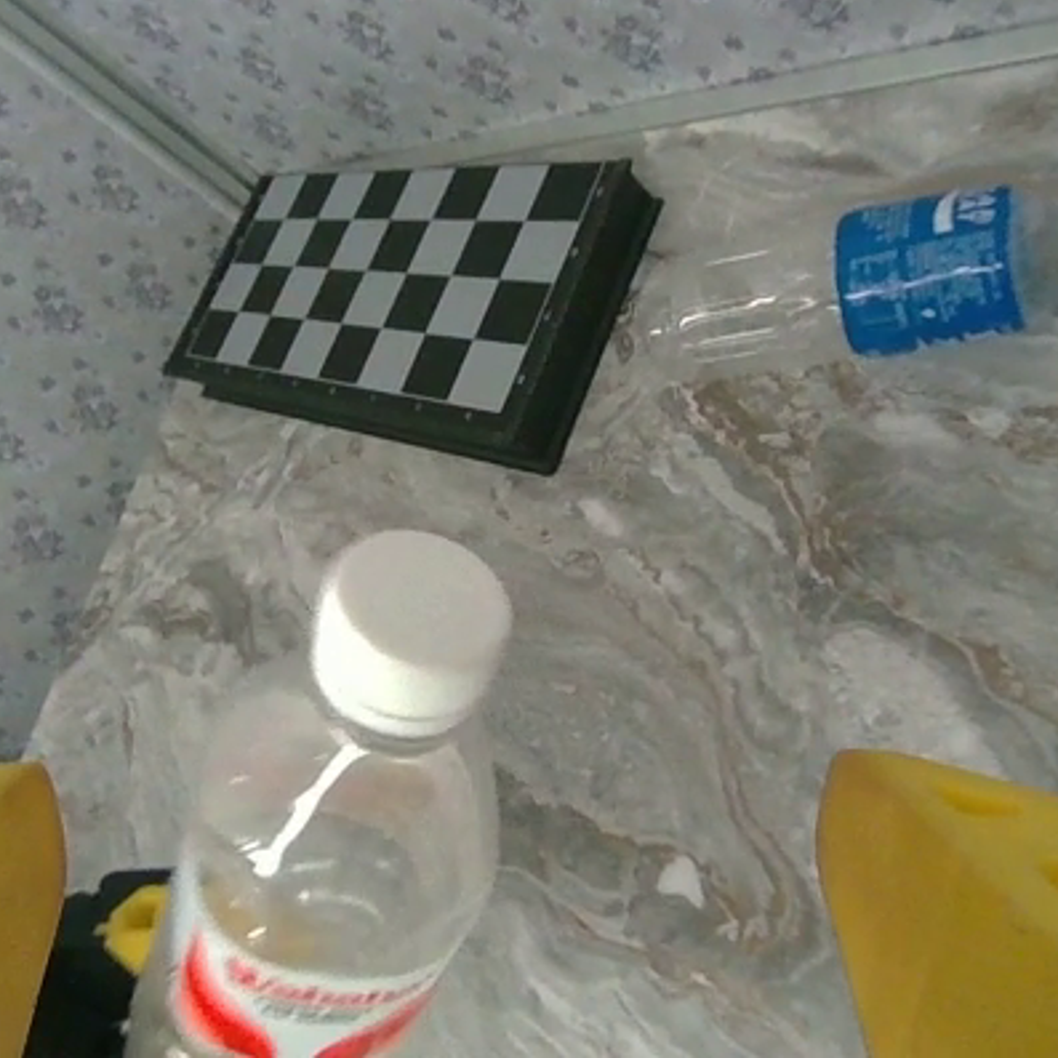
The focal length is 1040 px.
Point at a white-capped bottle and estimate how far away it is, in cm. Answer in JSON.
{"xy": [334, 878], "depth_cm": 19.0}
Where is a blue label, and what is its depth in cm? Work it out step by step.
Pixel: (926, 265)
Edges: (920, 198), (945, 340)
Apparent size = √((945 - 920)² + (340 - 198)²) = 144 px
Real size ≈ 6.0 cm
Depth = focal length · real size / apparent size = 1040 · 6.0 / 144 = 43.3 cm
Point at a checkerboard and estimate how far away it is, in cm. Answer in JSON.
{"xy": [406, 305], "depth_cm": 64.8}
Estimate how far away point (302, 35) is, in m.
0.73
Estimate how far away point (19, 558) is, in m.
0.82
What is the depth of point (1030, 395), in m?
0.43
